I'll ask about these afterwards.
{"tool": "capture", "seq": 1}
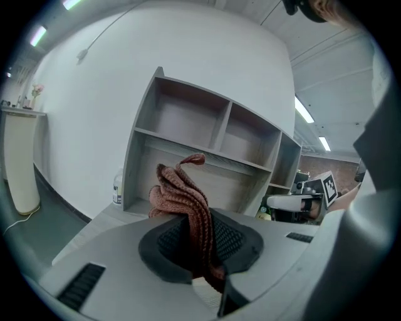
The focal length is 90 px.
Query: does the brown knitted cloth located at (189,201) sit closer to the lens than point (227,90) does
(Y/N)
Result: Y
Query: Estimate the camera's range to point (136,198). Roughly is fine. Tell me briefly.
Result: Maybe 43 cm.
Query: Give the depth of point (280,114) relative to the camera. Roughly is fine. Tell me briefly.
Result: The camera is 52 cm from point (280,114).
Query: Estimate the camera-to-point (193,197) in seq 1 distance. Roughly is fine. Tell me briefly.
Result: Maybe 9 cm.
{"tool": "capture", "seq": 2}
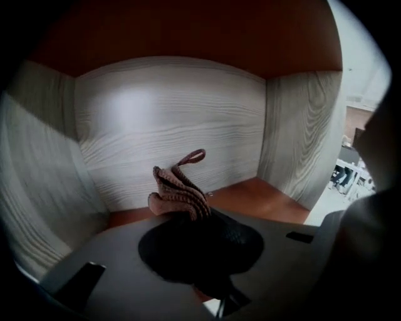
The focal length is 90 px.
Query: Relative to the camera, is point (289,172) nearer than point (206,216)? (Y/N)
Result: N
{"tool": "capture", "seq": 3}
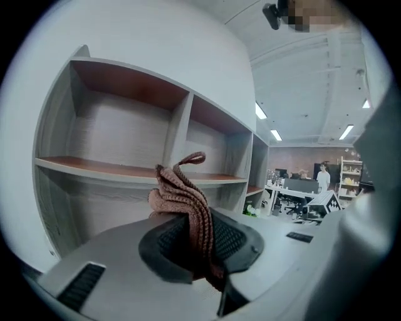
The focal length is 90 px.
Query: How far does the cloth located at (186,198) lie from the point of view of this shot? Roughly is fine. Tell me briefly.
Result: 9 cm, roughly.
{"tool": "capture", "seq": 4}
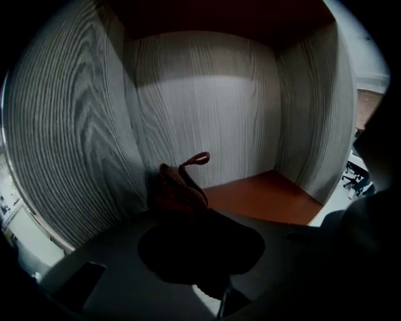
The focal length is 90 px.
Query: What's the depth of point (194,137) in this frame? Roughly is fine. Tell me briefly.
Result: I'd estimate 14 cm.
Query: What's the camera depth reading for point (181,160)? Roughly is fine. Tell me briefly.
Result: Around 15 cm.
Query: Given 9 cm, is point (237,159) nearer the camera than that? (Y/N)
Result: N
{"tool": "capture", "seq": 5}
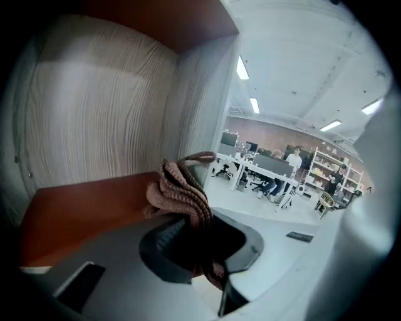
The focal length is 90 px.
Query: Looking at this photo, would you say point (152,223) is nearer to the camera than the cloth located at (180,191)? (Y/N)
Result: Y
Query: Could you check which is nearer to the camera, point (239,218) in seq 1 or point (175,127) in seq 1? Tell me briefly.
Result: Point (239,218) in seq 1 is nearer the lens.
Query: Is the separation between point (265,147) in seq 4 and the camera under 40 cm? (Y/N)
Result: Y
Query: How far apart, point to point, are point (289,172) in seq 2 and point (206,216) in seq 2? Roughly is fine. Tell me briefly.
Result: roughly 40 cm
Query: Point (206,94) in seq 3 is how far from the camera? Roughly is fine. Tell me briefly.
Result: 38 cm from the camera.
